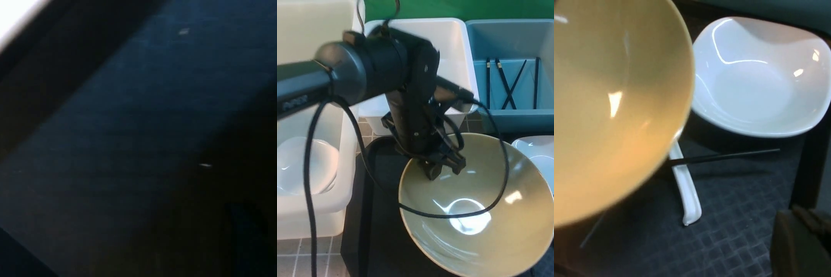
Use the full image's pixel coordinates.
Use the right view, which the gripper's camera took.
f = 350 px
Operator: is the spot at (728, 222) further away than 140 mm from cam
(Y/N)
Robot: Y
Operator: what is distance of the spot at (745, 59) to the camera
Reply in plain English.
Robot: The distance between the lens and the spot at (745, 59) is 355 mm.
Operator: Would you say the spot at (555, 242) sits under 590 mm away from the camera? (Y/N)
Robot: Y
Operator: distance between the spot at (555, 242) and the spot at (725, 120)? Reply in plain English.
Robot: Measured point to point, the spot at (555, 242) and the spot at (725, 120) are 171 mm apart.
Operator: distance between the spot at (728, 222) and the spot at (745, 59)? Reply in plain English.
Robot: The estimated distance from the spot at (745, 59) to the spot at (728, 222) is 166 mm.
Operator: Find the real distance, not the image one, between the spot at (694, 149) and the spot at (752, 225). Reply in plain English.
Robot: A straight line from the spot at (694, 149) to the spot at (752, 225) would be 82 mm long.
Operator: How far does the camera sit from the spot at (725, 120)? Reply in plain English.
Robot: The distance between the camera and the spot at (725, 120) comes out to 305 mm.
Operator: How far from the camera would you say the spot at (632, 219) is? Reply in plain English.
Robot: From the lens, the spot at (632, 219) is about 280 mm away.
